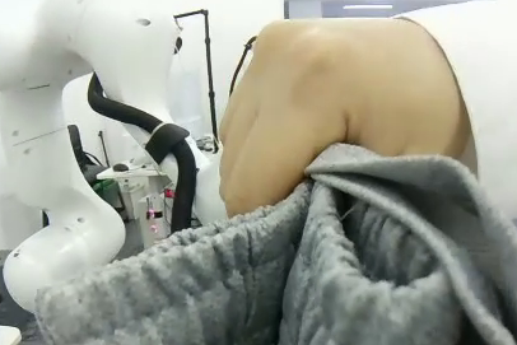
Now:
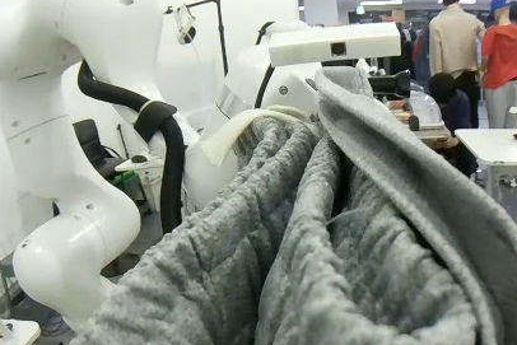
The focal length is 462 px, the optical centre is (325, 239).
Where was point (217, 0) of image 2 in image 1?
[204, 12]
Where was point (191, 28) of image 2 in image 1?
[178, 39]
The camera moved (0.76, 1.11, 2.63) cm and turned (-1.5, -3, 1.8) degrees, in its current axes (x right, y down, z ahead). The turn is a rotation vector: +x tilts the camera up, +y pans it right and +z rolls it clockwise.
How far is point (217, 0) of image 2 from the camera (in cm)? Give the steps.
Match in image 1: (204, 12)
Lens distortion: too large to triangulate
Depth: about 216.5 cm
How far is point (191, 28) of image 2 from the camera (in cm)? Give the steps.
Match in image 1: (178, 39)
Lens distortion: too large to triangulate
Depth: about 233.3 cm
